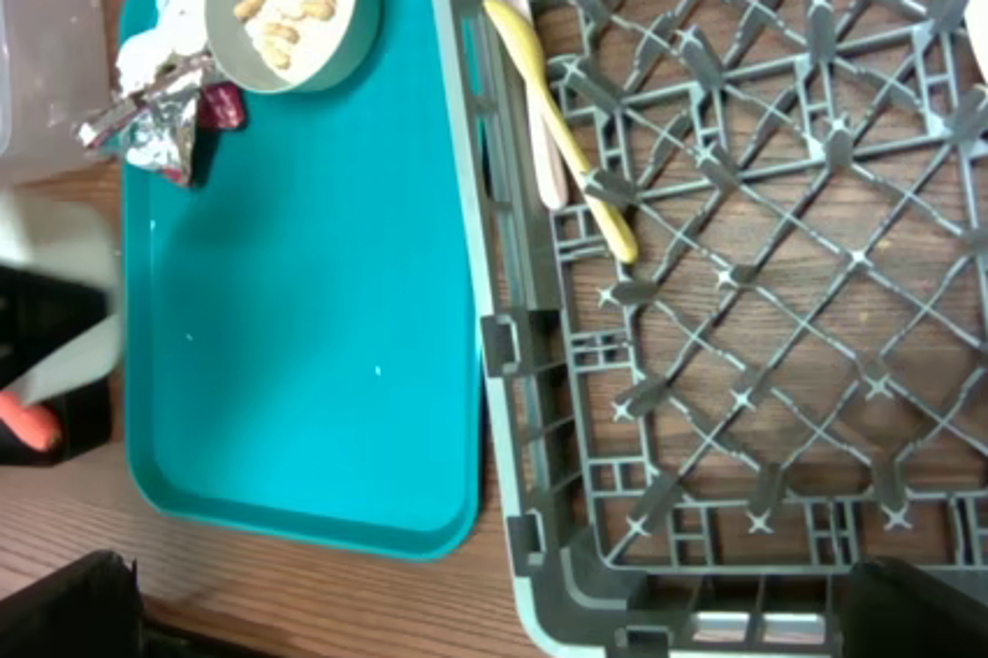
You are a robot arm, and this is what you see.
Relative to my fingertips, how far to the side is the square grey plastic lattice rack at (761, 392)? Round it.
5 inches right.

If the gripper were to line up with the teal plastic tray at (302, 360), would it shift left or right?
Left.

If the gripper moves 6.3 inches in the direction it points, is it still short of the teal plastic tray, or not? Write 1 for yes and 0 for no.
1

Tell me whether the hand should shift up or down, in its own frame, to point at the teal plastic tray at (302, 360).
Down.

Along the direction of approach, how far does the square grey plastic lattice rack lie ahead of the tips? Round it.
Approx. 11 inches.

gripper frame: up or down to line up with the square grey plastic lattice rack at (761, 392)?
Down.

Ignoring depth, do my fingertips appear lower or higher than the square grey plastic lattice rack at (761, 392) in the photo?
Lower.

